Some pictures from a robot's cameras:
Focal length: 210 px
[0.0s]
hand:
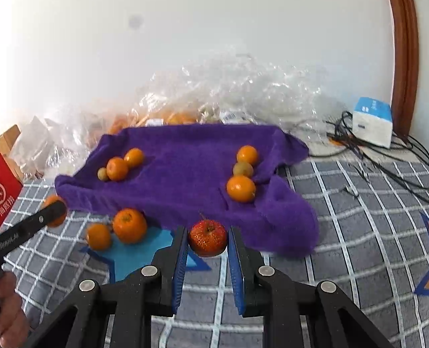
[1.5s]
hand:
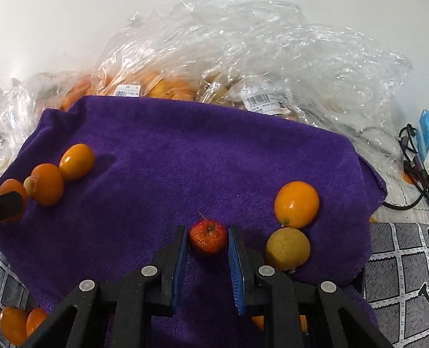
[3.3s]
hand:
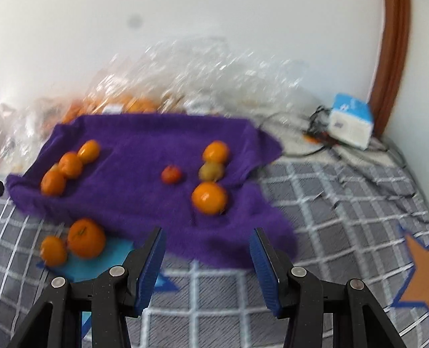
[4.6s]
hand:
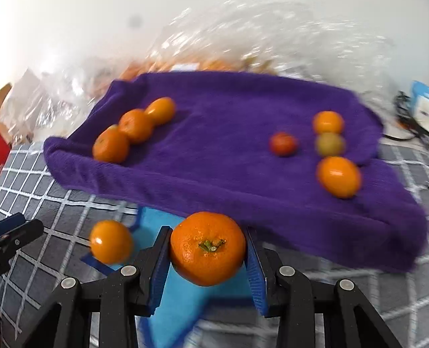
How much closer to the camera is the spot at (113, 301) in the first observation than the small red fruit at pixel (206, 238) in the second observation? 48 mm
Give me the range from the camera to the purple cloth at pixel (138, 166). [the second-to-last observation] roughly 277 mm
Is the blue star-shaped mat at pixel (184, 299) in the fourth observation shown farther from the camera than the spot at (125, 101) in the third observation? no
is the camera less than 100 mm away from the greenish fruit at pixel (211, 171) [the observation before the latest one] no
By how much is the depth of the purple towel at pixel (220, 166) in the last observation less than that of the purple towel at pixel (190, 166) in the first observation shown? 143 mm
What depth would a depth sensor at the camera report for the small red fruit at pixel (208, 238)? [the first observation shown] roughly 108 mm
